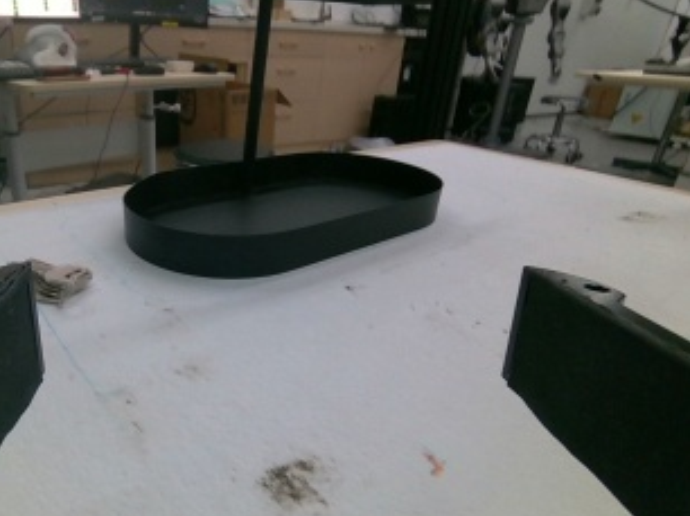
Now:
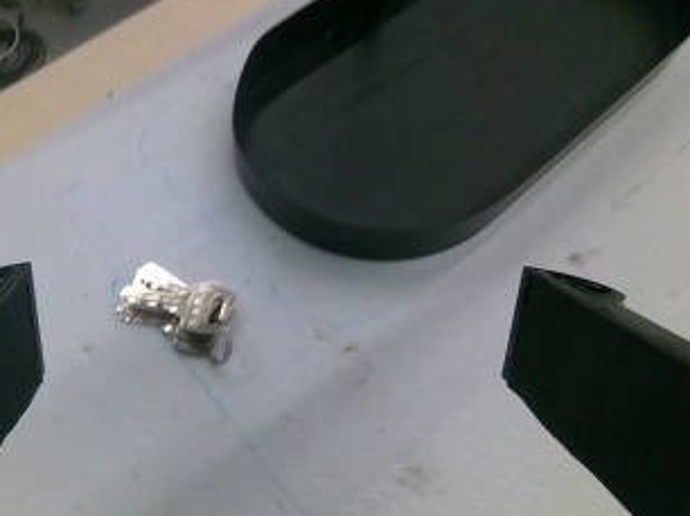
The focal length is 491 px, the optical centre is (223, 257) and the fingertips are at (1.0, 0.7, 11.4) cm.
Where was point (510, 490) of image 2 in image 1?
[266, 382]
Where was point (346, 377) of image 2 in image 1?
[158, 322]
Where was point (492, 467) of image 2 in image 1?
[256, 371]
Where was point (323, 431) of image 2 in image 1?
[127, 344]
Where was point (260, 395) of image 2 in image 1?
[86, 324]
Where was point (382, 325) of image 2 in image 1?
[197, 303]
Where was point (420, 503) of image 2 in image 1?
[188, 383]
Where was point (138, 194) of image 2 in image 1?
[49, 238]
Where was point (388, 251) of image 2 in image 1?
[219, 267]
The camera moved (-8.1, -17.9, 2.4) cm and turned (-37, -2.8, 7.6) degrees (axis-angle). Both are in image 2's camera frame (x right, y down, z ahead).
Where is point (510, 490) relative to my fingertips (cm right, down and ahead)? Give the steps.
In image 1: (266, 382)
Lens distortion: small
Without the rotation = (266, 382) rotated by (37, 2.8, -7.6) degrees = (289, 43)
Parallax in y = 43 - 490 = -447 px
Pixels from centre = 43 - 257 = -214 px
Depth = (focal length · move down - pixels from centre · move ahead) / parallax = (491 · (-17.9) - (-214) · 2.4) / (-447) = (-8788.9 - (-513.6)) / (-447) = -8275.3 / (-447) = 18.5 cm
Right of the camera = (x - centre x) · depth / focal length = (510 - 223) · 18.5 / 491 = 10.8 cm
Down from the camera = (y - centre y) · depth / focal length = (490 - 257) · 18.5 / 491 = 8.8 cm
Offset = (right, down, depth) - fingertips = (10.8, 8.8, 18.5) - (1.0, 0.7, 11.4) = (9.8, 8.1, 7.1) cm
Between the fingers? no
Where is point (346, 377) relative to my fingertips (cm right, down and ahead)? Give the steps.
In image 1: (158, 322)
Lens distortion: small
Without the rotation = (158, 322) rotated by (37, 2.8, -7.6) degrees = (163, -10)
Parallax in y = -10 - 377 = -387 px
Pixels from centre = -10 - 257 = -267 px
Depth = (focal length · move down - pixels from centre · move ahead) / parallax = (491 · (-17.9) - (-267) · 2.4) / (-387) = (-8788.9 - (-640.8)) / (-387) = -8148.1 / (-387) = 21.1 cm
Right of the camera = (x - centre x) · depth / focal length = (346 - 223) · 21.1 / 491 = 5.3 cm
Down from the camera = (y - centre y) · depth / focal length = (377 - 257) · 21.1 / 491 = 5.2 cm
Offset = (right, down, depth) - fingertips = (5.3, 5.2, 21.1) - (1.0, 0.7, 11.4) = (4.3, 4.5, 9.7) cm
Between the fingers? no
